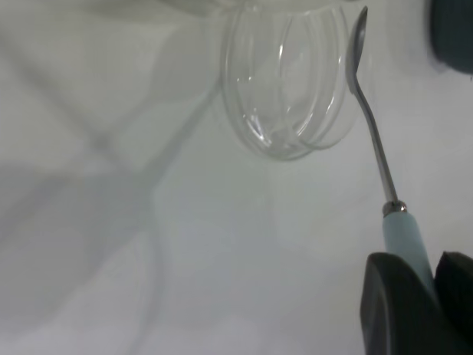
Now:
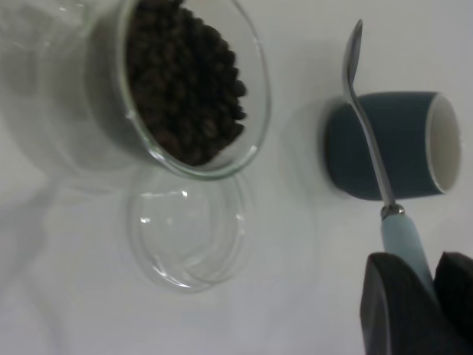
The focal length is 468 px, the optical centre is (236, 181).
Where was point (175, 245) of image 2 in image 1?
[274, 101]
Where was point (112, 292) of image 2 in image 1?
[206, 148]
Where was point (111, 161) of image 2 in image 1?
out of view
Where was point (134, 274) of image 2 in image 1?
[230, 130]
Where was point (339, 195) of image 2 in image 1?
[437, 67]
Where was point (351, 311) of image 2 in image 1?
[428, 201]
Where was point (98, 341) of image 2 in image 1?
[190, 204]
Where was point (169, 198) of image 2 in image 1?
[271, 38]
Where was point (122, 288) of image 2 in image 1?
[217, 145]
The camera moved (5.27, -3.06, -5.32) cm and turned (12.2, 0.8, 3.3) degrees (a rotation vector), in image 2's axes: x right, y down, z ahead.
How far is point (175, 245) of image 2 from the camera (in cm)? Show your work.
Match in image 1: (274, 101)
Lens distortion: small
Without the rotation = (274, 101) rotated by (-12.2, -0.8, -3.3) degrees = (265, 200)
Shift in x = 265 − 175 = 90 px
Pixels from centre = 265 − 236 = 29 px
Depth = (focal length × move right − pixels from centre × move ahead) ÷ shift = (468 × 5.27 − 29 × (-5.32)) ÷ 90 = (2466.36 − (-154.28)) ÷ 90 = 2620.64 ÷ 90 = 29.1 cm
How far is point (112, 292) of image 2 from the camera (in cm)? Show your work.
Match in image 1: (206, 148)
Lens distortion: small
Without the rotation = (206, 148) rotated by (-12.2, -0.8, -3.3) degrees = (200, 250)
Shift in x = 200 − 112 = 88 px
Pixels from centre = 200 − 236 = -36 px
Depth = (focal length × move right − pixels from centre × move ahead) ÷ shift = (468 × 5.27 − (-36) × (-5.32)) ÷ 88 = (2466.36 − 191.52) ÷ 88 = 2274.84 ÷ 88 = 25.9 cm
